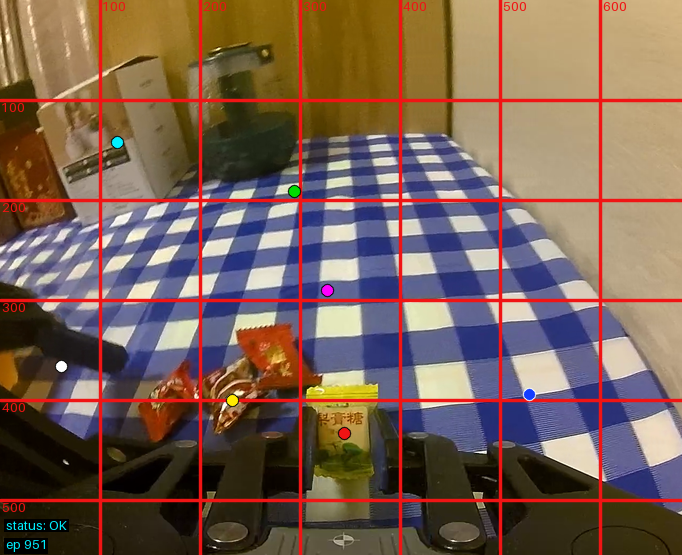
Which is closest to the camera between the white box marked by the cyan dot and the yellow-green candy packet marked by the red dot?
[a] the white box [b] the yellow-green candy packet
b

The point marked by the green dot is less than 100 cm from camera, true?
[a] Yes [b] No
a

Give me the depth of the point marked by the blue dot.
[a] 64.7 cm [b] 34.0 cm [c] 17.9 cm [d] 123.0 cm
c

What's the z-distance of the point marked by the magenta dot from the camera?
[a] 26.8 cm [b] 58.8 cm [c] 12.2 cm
a

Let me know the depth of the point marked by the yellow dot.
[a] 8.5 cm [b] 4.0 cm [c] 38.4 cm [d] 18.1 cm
d

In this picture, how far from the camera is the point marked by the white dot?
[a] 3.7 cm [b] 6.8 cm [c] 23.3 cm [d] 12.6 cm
c

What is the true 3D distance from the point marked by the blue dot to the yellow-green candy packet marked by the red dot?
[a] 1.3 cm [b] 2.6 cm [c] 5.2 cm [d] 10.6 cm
d

